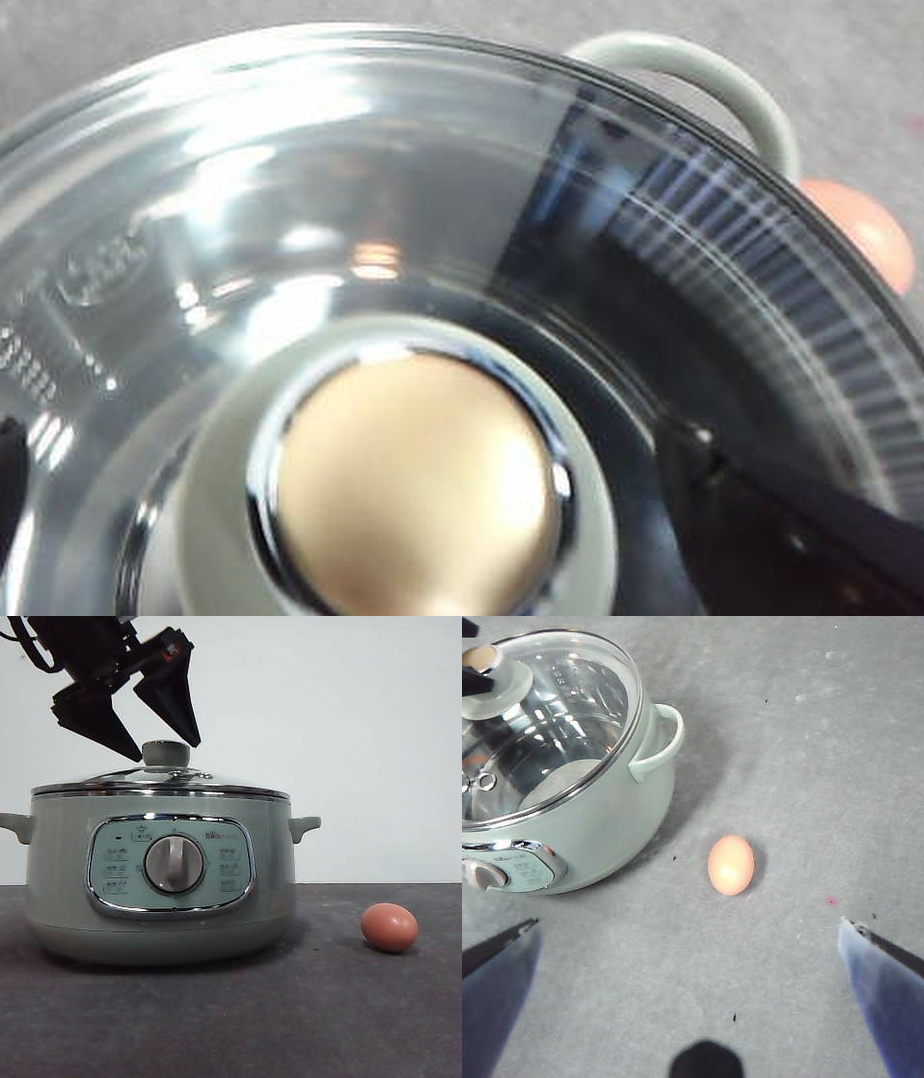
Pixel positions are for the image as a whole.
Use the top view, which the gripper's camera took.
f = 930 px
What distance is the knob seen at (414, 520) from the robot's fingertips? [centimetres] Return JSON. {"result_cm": 1.4}
